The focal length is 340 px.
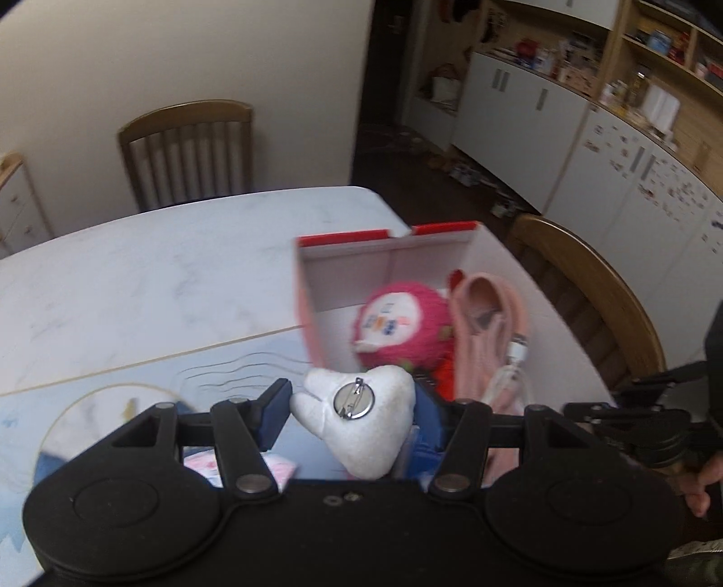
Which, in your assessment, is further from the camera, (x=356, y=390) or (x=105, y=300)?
(x=105, y=300)

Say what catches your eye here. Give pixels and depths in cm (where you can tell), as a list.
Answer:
- white plush brooch (361,433): 12.4 cm
- red-and-white cardboard box (307,289)
- pink plush toy (397,325): 28.5 cm
- blue patterned mat (135,384): 29.1 cm
- white marble table (158,280): 38.6 cm

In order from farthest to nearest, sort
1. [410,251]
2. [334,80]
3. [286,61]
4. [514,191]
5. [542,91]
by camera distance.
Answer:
[514,191]
[542,91]
[334,80]
[286,61]
[410,251]

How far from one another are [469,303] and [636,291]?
1.623 m

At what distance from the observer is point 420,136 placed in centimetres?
260.1

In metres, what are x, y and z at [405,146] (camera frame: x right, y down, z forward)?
(0.400, -1.307, 2.516)

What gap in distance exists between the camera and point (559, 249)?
1.812ft

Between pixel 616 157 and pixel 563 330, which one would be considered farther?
pixel 616 157

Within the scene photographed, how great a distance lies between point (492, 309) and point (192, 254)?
1.252 feet

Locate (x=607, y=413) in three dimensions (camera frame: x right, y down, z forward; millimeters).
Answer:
(191, 81, 194)

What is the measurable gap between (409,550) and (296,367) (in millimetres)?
299

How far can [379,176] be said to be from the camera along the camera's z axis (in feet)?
7.137

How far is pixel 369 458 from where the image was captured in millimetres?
122

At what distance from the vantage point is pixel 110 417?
0.261 meters

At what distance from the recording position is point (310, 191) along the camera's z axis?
551mm

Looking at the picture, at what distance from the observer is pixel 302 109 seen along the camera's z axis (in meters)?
1.056

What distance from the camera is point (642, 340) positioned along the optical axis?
40.6 centimetres

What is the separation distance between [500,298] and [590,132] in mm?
1720
